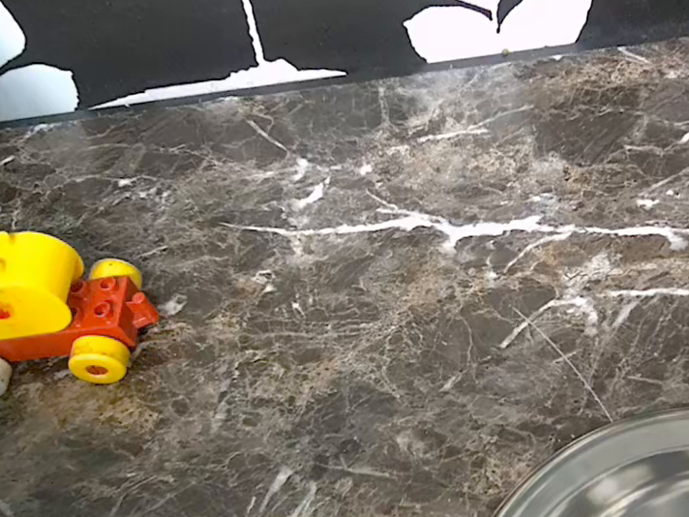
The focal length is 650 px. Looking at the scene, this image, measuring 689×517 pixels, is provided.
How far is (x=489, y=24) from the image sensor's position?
50.3 centimetres

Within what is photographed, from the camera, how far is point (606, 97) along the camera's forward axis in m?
0.44

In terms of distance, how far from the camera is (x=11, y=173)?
0.50m

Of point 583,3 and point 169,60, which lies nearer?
point 583,3

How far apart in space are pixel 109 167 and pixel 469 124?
0.801 ft

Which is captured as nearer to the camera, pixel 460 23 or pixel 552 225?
pixel 552 225

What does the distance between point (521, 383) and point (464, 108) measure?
8.08 inches

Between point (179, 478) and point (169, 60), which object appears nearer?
point (179, 478)

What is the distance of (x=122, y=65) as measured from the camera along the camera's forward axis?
1.768 feet

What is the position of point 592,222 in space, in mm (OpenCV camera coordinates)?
(151, -20, 377)

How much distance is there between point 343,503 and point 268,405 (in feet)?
0.22

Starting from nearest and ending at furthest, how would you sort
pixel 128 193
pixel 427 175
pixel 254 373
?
pixel 254 373 < pixel 427 175 < pixel 128 193

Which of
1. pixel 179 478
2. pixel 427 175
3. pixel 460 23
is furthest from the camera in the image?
pixel 460 23

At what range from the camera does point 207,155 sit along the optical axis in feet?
1.55

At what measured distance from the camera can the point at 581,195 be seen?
39.2cm

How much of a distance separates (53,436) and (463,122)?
30.1 centimetres

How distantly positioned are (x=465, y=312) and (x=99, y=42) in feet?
1.11

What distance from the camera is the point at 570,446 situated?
29.6 cm

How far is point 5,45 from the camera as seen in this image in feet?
1.73

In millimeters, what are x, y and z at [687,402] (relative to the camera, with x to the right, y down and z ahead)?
(173, 67, 298)

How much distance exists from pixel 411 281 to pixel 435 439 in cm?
9.5

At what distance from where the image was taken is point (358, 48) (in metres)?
0.52

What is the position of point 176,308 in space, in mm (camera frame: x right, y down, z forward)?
(-92, 29, 398)
